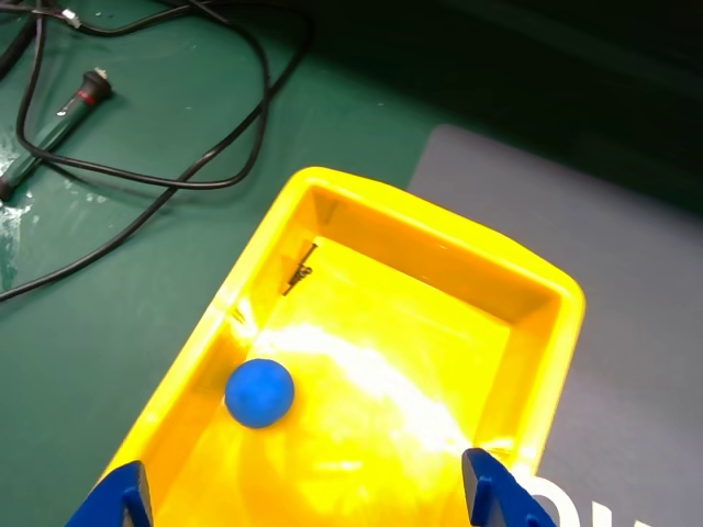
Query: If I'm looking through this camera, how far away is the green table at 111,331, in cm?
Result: 20.1 centimeters from the camera.
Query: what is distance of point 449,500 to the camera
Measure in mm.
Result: The depth is 174 millimeters.
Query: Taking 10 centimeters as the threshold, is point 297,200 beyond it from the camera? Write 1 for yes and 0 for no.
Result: 1
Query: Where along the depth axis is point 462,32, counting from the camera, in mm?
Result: Estimated at 282 millimeters.
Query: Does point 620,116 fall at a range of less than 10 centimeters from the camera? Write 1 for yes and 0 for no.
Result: 0
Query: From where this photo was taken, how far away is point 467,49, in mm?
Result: Its depth is about 276 millimeters.
